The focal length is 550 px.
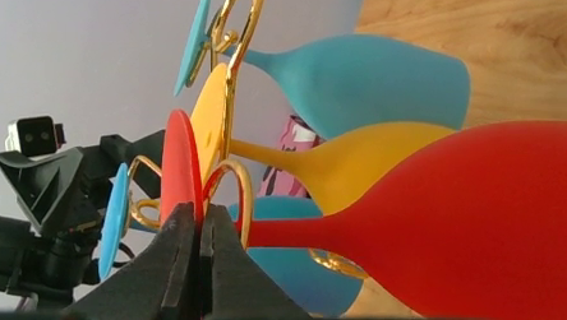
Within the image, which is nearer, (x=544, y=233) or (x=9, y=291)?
(x=544, y=233)

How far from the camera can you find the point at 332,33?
37.55 inches

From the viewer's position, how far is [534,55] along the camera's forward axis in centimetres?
53.8

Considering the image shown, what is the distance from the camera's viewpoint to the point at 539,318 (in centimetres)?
17.0

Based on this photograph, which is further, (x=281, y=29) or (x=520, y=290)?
(x=281, y=29)

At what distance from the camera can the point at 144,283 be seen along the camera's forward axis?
87 mm

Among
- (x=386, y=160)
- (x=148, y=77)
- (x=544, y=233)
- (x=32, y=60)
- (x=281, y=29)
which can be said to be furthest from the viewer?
(x=281, y=29)

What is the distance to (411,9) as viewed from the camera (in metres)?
0.762

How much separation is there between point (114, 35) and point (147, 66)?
0.071 meters

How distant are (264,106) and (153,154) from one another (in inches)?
17.28

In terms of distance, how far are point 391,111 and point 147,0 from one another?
2.049 feet

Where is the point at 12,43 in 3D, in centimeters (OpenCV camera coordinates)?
(-40.7, -17.4, 77.7)

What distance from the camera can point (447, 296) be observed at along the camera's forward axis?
16.9cm

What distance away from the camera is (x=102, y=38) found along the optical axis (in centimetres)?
82.3

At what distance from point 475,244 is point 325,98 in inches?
7.03

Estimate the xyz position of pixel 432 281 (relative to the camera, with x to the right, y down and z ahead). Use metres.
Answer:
(0.043, 0.036, 0.169)

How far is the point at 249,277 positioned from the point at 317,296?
0.285 m

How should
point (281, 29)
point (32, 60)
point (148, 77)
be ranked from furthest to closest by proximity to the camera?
point (281, 29) → point (148, 77) → point (32, 60)

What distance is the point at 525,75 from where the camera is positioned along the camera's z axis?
541mm

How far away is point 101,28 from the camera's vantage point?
81.9cm

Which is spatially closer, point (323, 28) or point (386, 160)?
point (386, 160)

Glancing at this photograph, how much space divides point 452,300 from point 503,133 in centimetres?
5.7

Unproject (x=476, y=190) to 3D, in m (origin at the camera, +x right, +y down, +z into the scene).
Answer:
(0.057, 0.009, 0.170)
